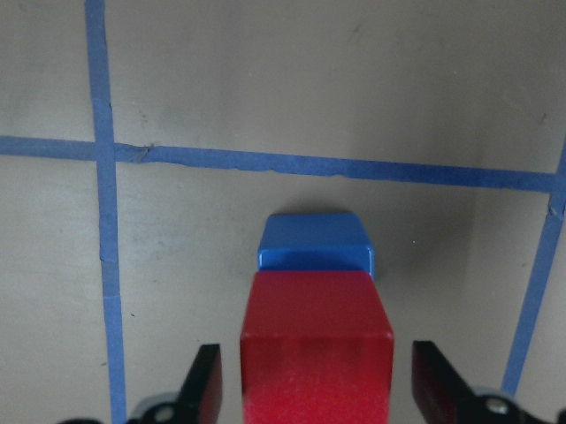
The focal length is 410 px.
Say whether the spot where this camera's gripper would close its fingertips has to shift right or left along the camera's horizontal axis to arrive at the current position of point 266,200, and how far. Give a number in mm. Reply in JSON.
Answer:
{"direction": "left", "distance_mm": 21}

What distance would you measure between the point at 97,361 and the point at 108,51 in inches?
7.07

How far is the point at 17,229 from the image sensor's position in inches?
8.98

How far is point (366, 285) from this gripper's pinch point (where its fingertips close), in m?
0.035

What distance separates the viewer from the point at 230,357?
247mm

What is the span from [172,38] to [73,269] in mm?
139

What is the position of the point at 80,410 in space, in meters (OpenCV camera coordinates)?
(-0.130, 0.127, 0.261)

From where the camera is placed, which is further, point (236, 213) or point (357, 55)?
point (236, 213)

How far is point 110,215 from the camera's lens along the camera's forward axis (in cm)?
22.4

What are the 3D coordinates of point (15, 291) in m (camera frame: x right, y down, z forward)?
(-0.157, 0.047, 0.239)

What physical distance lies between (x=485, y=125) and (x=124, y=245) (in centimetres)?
20.0

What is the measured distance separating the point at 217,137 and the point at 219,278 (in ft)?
0.260

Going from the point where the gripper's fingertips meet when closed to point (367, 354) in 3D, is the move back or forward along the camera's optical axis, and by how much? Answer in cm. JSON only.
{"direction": "back", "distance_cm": 2.3}

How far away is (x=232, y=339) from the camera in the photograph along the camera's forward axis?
0.798 feet

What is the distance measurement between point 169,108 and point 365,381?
0.508 feet

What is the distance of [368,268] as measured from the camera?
0.176 metres

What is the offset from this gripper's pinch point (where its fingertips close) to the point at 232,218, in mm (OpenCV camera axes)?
(-40, -54, 62)

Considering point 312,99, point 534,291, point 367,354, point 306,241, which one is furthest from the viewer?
point 534,291

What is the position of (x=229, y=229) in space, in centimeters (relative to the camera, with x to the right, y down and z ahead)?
(-3.0, 0.9, 22.4)

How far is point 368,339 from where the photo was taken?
0.136 m

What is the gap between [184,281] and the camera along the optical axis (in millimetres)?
234

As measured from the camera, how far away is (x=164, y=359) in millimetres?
249

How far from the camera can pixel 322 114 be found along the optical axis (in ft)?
0.675

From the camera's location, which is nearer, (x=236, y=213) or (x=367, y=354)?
(x=367, y=354)

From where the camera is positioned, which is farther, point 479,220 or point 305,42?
point 479,220

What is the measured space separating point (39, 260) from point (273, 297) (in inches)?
6.07

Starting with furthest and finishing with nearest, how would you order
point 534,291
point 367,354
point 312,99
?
point 534,291 → point 312,99 → point 367,354
